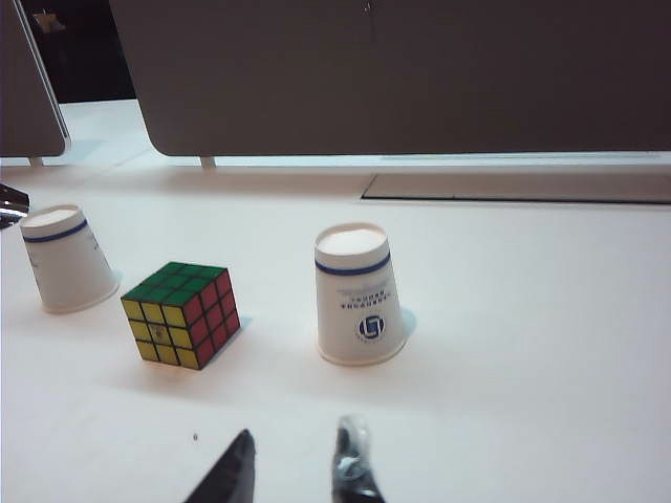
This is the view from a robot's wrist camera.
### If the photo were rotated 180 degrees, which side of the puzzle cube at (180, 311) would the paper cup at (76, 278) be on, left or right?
right

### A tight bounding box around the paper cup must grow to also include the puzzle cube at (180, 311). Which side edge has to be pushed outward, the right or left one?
right

